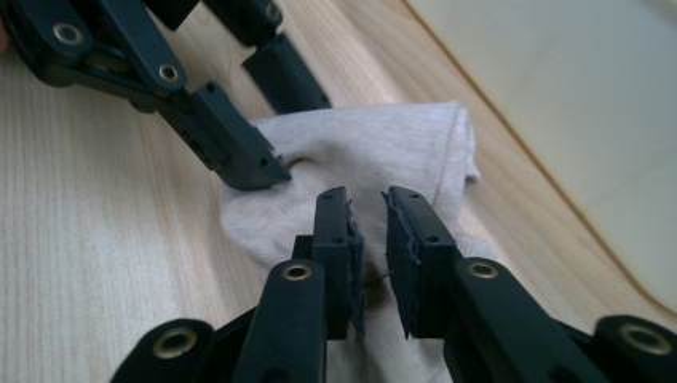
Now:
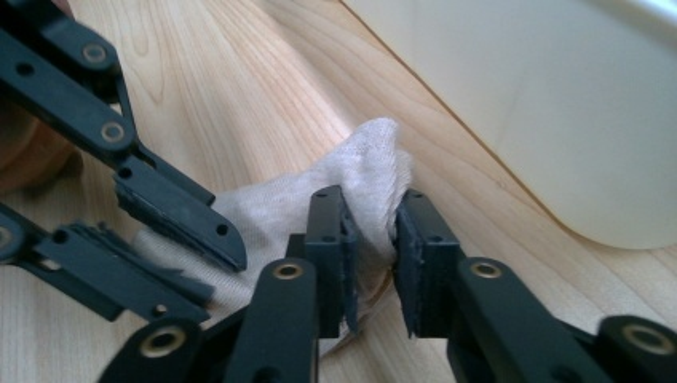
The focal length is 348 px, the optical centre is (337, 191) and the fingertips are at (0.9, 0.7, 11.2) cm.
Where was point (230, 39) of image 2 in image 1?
[304, 30]
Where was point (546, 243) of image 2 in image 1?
[627, 305]
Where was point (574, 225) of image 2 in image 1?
[650, 287]
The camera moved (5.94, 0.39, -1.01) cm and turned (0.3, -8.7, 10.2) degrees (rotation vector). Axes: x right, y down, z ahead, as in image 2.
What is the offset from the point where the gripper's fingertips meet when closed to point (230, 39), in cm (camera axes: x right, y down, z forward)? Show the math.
Match in image 1: (304, 30)
Lens distortion: small
Without the rotation = (304, 30) rotated by (-0.3, 8.7, -10.2) degrees = (329, 37)
Disparity in x = 329 - 230 = 99 px
Pixels from centre = 329 - 337 = -8 px
Depth = (focal length * move right - pixels from centre * move ahead) / disparity = (348 * 5.94 - (-8) * (-1.01)) / 99 = (2067.12 - 8.08) / 99 = 2059.04 / 99 = 20.8 cm
Right of the camera ≈ -6.5 cm
Down from the camera ≈ -9.2 cm
From the fingertips = (right, down, depth) - fingertips = (-6.5, -9.2, 20.8) - (0.9, 0.7, 11.2) = (-7.4, -9.9, 9.6) cm
Between the fingers? no
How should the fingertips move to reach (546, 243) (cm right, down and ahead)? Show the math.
Match in image 1: (627, 305)
Lens distortion: small
Without the rotation = (627, 305) rotated by (-0.3, 8.7, -10.2) degrees = (751, 259)
Disparity in x = 751 - 546 = 205 px
Pixels from centre = 751 - 337 = 414 px
Depth = (focal length * move right - pixels from centre * move ahead) / disparity = (348 * 5.94 - 414 * (-1.01)) / 205 = (2067.12 - (-418.14)) / 205 = 2485.26 / 205 = 12.1 cm
Right of the camera = (x - centre x) * depth / focal length = (546 - 337) * 12.1 / 348 = 7.3 cm
Down from the camera = (y - centre y) * depth / focal length = (243 - 191) * 12.1 / 348 = 1.8 cm
From the fingertips = (right, down, depth) - fingertips = (7.3, 1.8, 12.1) - (0.9, 0.7, 11.2) = (6.4, 1.1, 0.9) cm
Between the fingers? no
